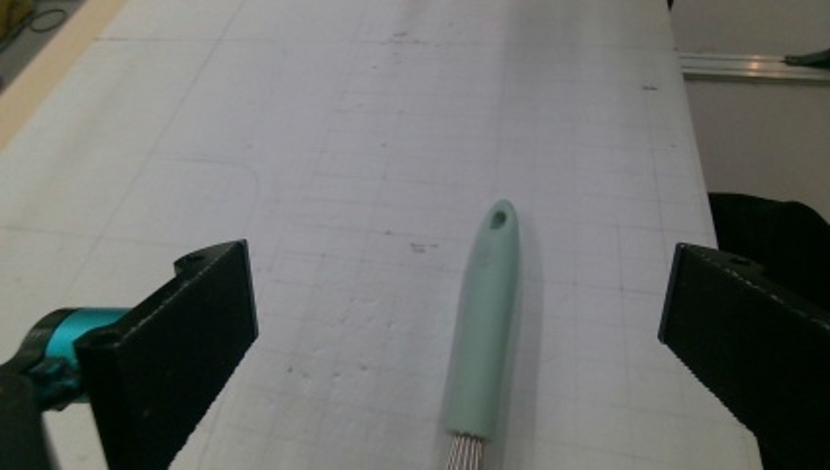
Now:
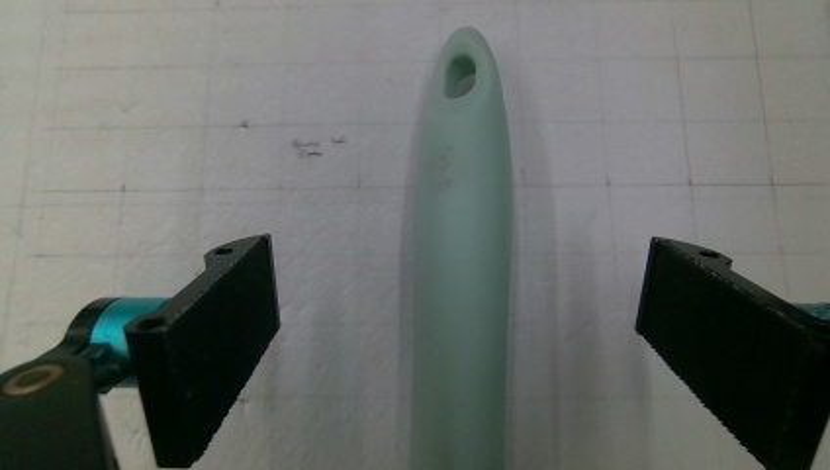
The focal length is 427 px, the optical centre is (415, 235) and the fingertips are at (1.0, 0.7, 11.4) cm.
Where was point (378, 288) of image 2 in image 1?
[444, 320]
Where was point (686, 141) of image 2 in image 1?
[620, 267]
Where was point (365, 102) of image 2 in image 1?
[450, 229]
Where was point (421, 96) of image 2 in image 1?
[479, 229]
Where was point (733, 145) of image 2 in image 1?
[647, 272]
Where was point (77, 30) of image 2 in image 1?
[318, 183]
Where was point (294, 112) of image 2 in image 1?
[414, 230]
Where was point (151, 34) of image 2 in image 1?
[350, 187]
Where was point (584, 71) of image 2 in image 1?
[567, 227]
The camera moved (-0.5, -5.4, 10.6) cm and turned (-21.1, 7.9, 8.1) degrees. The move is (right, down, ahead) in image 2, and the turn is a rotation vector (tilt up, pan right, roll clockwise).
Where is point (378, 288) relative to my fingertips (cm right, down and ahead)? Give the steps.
Same point in image 1: (444, 320)
Lens distortion: small
Corrected for the turn = (444, 320) rotated by (21.1, -7.9, -8.1) degrees = (385, 160)
Parallax in y = 160 - 288 = -128 px
Pixels from centre = 160 - 235 = -75 px
Depth = (focal length * move down - pixels from centre * move ahead) / parallax = (427 * (-5.4) - (-75) * 10.6) / (-128) = (-2305.8 - (-795)) / (-128) = -1510.8 / (-128) = 11.8 cm
Right of the camera = (x - centre x) * depth / focal length = (378 - 415) * 11.8 / 427 = -1.0 cm
Down from the camera = (y - centre y) * depth / focal length = (288 - 235) * 11.8 / 427 = 1.5 cm
From the fingertips = (right, down, depth) - fingertips = (-1.0, 1.5, 11.8) - (1.0, 0.7, 11.4) = (-2.0, 0.8, 0.4) cm
Between the fingers? yes
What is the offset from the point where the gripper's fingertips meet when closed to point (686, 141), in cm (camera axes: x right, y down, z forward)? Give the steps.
Same point in image 1: (620, 267)
Lens distortion: small
Corrected for the turn = (620, 267) rotated by (21.1, -7.9, -8.1) degrees = (551, 83)
Parallax in x = 551 - 686 = -135 px
Pixels from centre = 551 - 415 = 136 px
Depth = (focal length * move right - pixels from centre * move ahead) / parallax = (427 * (-0.5) - 136 * 10.6) / (-135) = (-213.5 - 1441.6) / (-135) = -1655.1 / (-135) = 12.3 cm
Right of the camera = (x - centre x) * depth / focal length = (686 - 415) * 12.3 / 427 = 7.8 cm
Down from the camera = (y - centre y) * depth / focal length = (141 - 235) * 12.3 / 427 = -2.7 cm
From the fingertips = (right, down, depth) - fingertips = (7.8, -2.7, 12.3) - (1.0, 0.7, 11.4) = (6.8, -3.4, 0.9) cm
Between the fingers? no
